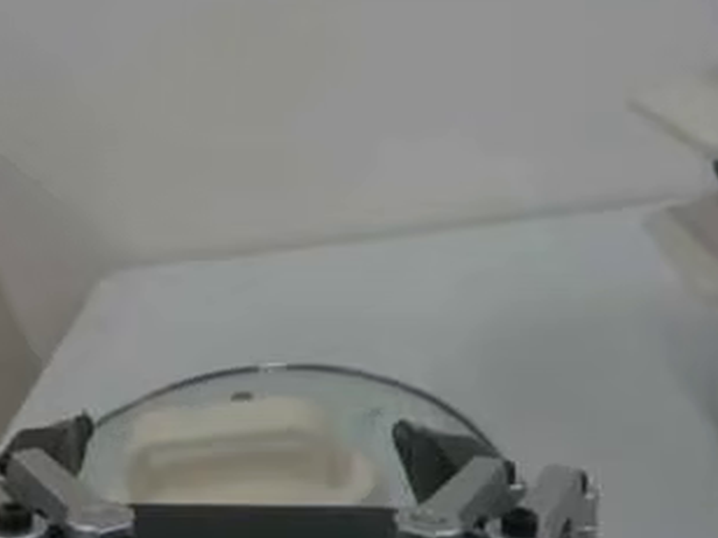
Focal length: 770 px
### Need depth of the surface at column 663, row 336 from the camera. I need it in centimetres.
52.3

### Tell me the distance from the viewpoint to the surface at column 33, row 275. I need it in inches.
29.5

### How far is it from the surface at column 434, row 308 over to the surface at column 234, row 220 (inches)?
9.0

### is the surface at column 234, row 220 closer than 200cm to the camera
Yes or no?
Yes.

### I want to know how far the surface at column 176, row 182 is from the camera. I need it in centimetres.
70.2

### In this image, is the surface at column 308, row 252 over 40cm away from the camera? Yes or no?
Yes.

